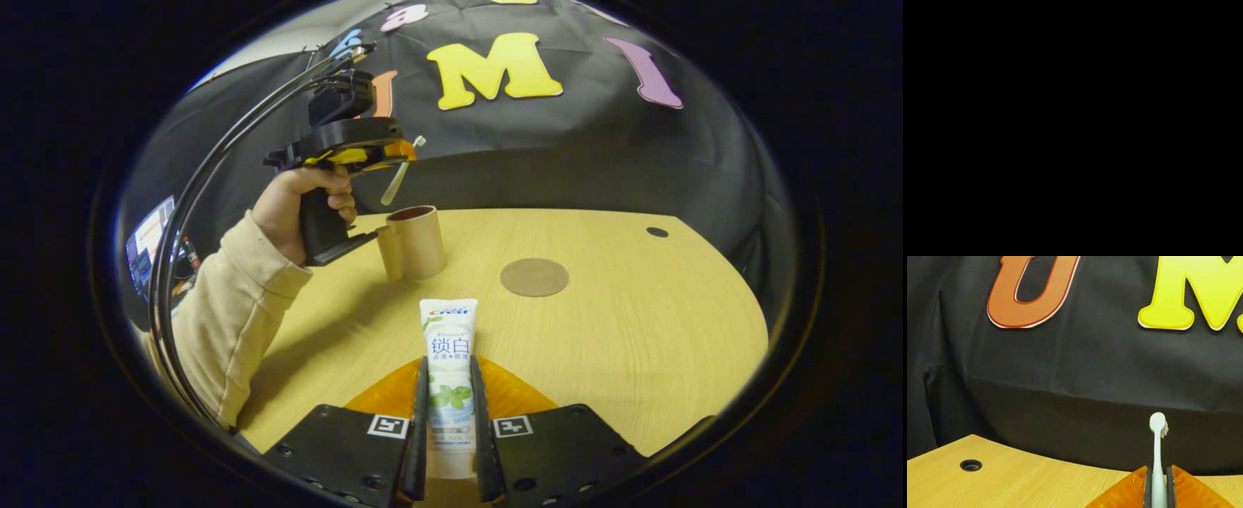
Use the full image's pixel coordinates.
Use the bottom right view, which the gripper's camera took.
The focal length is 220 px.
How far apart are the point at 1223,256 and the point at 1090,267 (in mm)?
284

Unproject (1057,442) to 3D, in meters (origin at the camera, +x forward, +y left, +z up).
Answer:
(0.443, 0.043, -0.141)

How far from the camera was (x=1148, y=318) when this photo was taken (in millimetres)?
361

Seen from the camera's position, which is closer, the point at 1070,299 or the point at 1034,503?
the point at 1034,503

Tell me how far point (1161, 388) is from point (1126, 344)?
11.1 centimetres

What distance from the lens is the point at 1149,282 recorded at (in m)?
0.364

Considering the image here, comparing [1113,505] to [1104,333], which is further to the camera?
[1104,333]

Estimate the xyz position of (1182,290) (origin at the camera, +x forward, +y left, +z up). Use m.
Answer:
(0.333, -0.184, 0.197)

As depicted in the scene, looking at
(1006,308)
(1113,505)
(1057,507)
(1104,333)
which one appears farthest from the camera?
(1006,308)

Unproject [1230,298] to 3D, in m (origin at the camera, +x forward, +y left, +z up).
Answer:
(0.291, -0.267, 0.182)

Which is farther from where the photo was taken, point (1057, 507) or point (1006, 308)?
point (1006, 308)

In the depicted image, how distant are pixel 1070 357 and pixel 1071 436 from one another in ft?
0.576

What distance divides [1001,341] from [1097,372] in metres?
0.251

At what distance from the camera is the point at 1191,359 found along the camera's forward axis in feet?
1.084

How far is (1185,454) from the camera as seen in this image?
34.5 centimetres

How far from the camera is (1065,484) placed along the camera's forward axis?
0.340 meters

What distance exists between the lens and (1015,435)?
0.489 meters

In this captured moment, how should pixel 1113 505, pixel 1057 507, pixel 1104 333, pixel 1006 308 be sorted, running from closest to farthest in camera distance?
pixel 1113 505 → pixel 1057 507 → pixel 1104 333 → pixel 1006 308

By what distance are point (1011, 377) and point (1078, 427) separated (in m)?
0.192

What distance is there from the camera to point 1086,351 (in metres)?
0.407

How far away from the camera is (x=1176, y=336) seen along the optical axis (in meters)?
0.343

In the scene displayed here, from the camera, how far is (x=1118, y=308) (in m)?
0.387

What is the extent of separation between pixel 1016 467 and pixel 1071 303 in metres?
0.381
